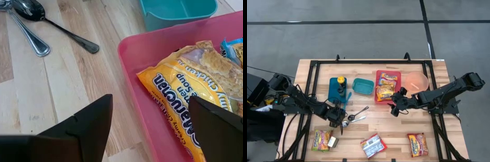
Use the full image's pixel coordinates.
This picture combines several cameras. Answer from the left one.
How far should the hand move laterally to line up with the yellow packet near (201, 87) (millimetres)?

About 66 millimetres right.

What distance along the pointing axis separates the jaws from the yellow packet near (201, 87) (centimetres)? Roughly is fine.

The yellow packet near (201, 87): 8 centimetres.

